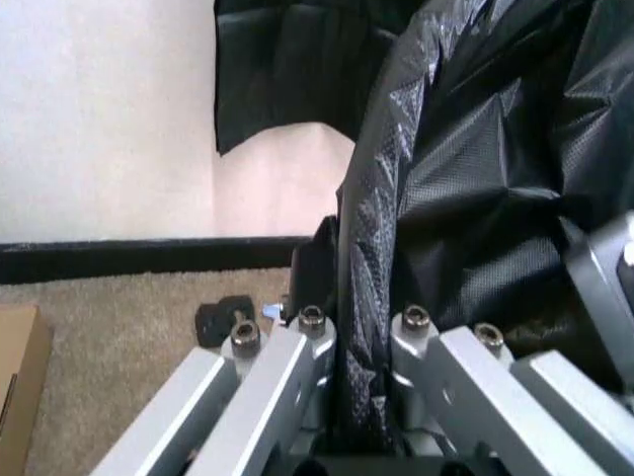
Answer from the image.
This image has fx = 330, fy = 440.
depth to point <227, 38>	31.0 cm
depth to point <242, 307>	52.6 cm
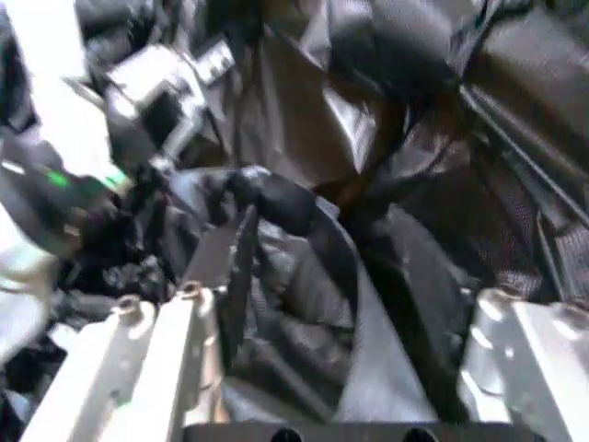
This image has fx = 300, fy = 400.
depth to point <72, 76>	19.2 cm
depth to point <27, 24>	17.7 cm
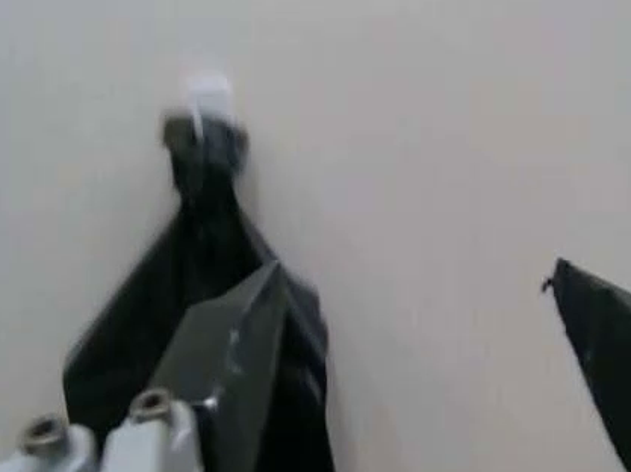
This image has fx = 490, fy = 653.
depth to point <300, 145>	51.5 cm
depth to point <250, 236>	49.8 cm
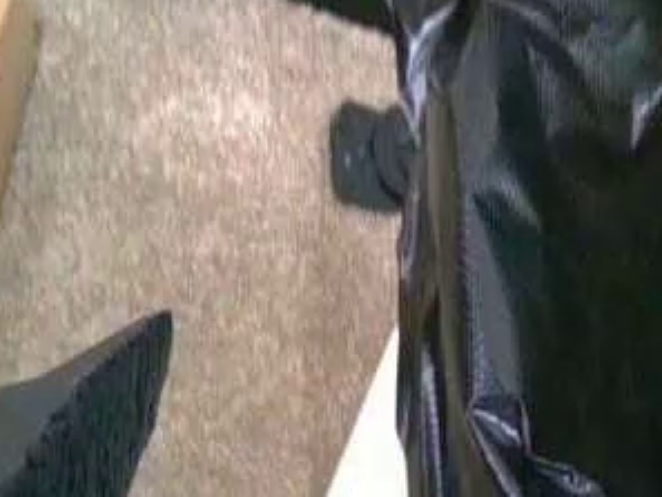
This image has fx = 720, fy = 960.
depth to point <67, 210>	41.2 cm
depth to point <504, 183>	12.6 cm
